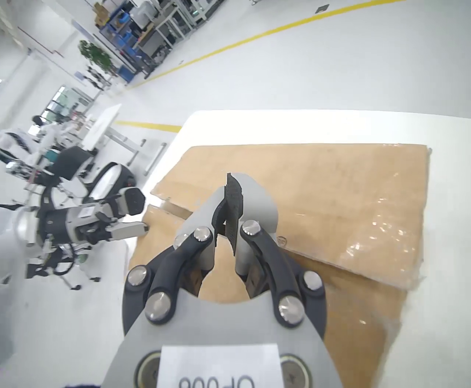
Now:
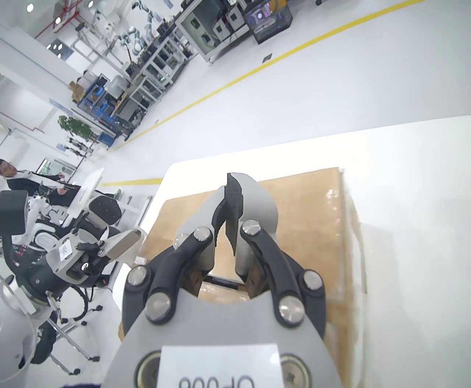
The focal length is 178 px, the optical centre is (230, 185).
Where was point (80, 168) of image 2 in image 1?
[96, 101]
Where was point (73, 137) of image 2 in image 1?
[92, 66]
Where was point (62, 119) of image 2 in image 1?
[83, 44]
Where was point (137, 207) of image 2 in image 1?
[150, 151]
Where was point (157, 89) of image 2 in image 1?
[187, 23]
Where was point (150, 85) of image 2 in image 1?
[180, 18]
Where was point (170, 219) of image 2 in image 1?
[197, 168]
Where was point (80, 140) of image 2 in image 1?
[99, 70]
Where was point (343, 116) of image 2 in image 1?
[392, 97]
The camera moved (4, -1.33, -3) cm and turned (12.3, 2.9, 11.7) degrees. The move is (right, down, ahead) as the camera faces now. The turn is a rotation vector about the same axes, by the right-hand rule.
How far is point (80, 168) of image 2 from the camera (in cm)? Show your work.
Same point in image 1: (96, 101)
Lens distortion: too large to triangulate
Depth by eye ≈ 512.9 cm
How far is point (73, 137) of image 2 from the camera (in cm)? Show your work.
Same point in image 1: (92, 66)
Lens distortion: too large to triangulate
Depth by eye ≈ 484.9 cm
